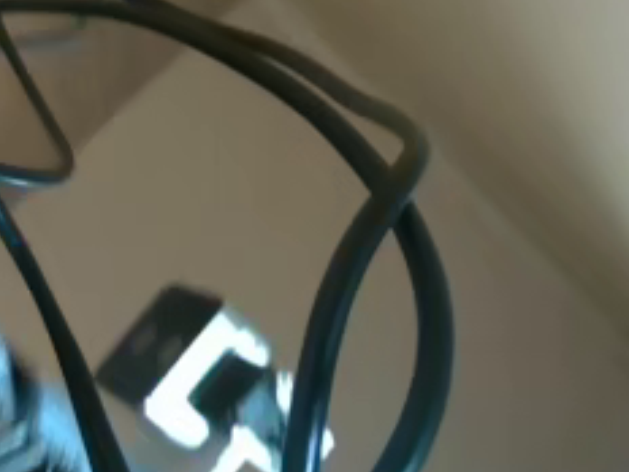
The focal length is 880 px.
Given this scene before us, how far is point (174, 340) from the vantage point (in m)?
0.27

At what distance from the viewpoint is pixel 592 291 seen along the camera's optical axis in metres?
1.06

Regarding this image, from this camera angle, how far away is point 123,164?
3.300 ft

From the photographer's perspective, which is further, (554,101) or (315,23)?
(315,23)

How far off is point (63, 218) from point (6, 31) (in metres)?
0.38

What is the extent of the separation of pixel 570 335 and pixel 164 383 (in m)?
0.88

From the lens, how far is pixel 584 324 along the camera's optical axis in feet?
3.48

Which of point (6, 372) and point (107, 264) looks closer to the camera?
point (6, 372)

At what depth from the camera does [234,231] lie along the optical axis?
1010mm

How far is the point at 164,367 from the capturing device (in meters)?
0.26

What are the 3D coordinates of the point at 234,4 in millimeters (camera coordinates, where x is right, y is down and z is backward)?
(-95, -272, -1040)

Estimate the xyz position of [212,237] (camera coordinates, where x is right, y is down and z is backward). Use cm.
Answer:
(-11.7, 0.2, -100.6)

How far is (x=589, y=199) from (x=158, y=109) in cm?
48.8

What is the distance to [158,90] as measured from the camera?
102.3 cm

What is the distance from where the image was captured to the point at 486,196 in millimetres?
1070

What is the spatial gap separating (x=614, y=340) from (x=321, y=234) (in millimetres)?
378

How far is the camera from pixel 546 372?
104.5cm

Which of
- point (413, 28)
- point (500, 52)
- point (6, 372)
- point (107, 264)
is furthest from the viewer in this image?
point (107, 264)

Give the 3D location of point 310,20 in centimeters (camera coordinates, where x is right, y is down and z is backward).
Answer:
(-0.6, -25.2, -103.9)

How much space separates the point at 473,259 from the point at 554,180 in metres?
0.16

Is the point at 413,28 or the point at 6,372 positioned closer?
the point at 6,372

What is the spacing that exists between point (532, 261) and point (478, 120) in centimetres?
21.1

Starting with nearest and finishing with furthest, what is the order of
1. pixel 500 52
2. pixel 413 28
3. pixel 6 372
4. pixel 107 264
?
pixel 6 372 → pixel 500 52 → pixel 413 28 → pixel 107 264
